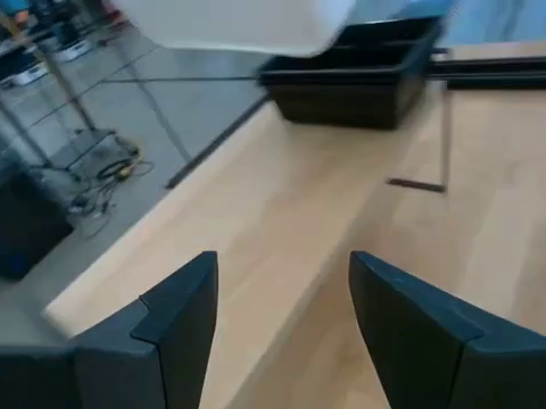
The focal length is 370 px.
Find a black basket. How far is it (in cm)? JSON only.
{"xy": [354, 86], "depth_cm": 32.3}
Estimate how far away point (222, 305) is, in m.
0.254
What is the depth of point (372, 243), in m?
0.445
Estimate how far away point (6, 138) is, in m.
2.595
